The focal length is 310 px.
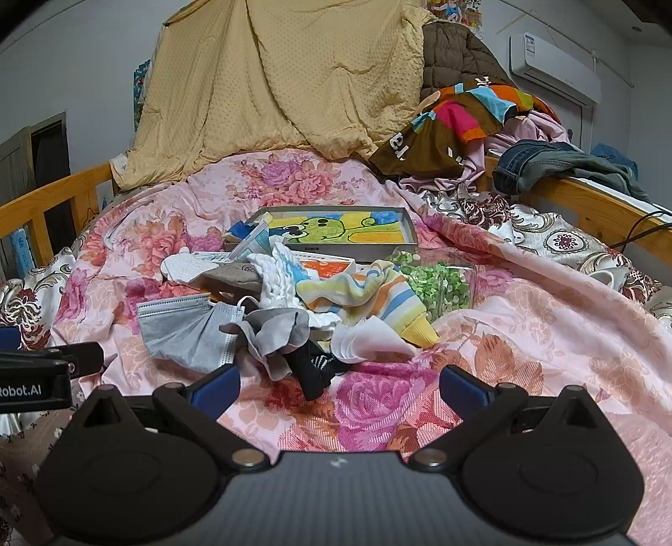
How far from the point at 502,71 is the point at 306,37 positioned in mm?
860

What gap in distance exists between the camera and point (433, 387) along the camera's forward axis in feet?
0.91

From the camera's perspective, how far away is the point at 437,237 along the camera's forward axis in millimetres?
637

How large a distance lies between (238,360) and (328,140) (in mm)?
874

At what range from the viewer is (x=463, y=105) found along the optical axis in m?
0.74

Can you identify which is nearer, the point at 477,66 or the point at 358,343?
the point at 358,343

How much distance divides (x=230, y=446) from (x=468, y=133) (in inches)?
35.20

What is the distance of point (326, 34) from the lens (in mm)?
1038

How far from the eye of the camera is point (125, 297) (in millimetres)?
358

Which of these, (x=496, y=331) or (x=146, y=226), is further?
(x=146, y=226)

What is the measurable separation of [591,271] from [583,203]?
0.18 meters

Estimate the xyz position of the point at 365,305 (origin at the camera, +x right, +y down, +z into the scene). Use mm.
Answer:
(30, 16, 366)

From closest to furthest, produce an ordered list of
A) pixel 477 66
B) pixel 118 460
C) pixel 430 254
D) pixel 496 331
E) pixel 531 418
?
1. pixel 118 460
2. pixel 531 418
3. pixel 496 331
4. pixel 430 254
5. pixel 477 66

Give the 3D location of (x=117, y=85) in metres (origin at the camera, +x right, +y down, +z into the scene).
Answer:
(-1.139, -1.053, 1.012)

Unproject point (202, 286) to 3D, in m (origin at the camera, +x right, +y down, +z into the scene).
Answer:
(-0.169, -0.007, 0.357)

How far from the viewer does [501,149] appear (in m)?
0.73

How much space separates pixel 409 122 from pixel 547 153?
0.53 meters

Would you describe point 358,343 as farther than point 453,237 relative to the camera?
No

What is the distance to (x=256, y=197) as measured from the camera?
86.9 centimetres

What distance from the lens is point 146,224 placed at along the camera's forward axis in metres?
0.52

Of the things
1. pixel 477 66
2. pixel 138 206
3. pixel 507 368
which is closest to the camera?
pixel 507 368

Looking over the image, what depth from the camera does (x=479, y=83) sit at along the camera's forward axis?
81.3cm

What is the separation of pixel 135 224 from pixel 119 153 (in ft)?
3.87
